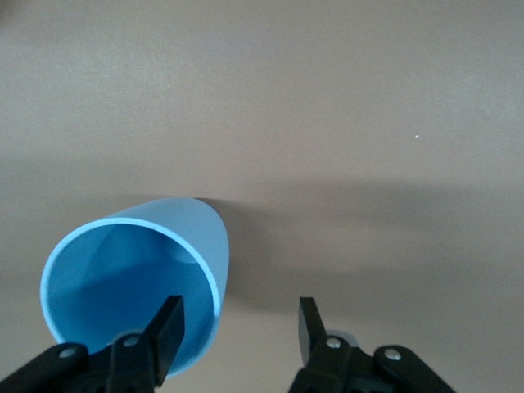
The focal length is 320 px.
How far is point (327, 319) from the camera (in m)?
0.25
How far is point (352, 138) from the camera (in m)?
0.22
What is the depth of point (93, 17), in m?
0.21
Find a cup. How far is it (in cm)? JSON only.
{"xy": [110, 274], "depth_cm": 18.5}
